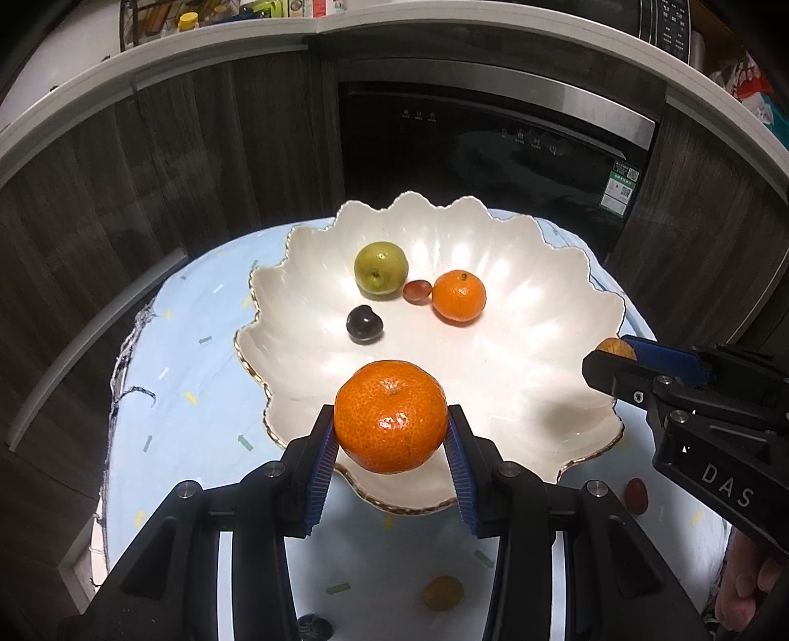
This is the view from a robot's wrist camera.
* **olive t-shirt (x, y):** olive t-shirt not found
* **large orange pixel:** 391,415
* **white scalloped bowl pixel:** 557,305
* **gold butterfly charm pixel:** not in view
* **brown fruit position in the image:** 615,346
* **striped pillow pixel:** not in frame
